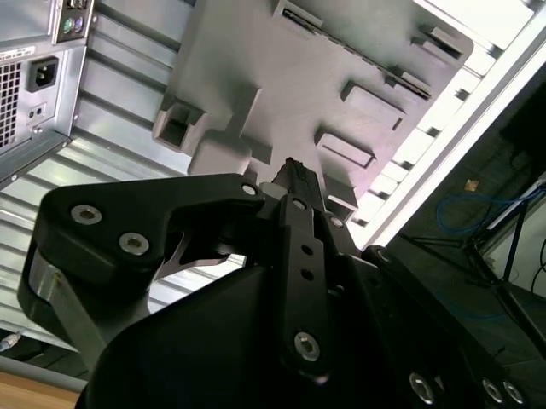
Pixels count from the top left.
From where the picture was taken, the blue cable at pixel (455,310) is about 163cm away.
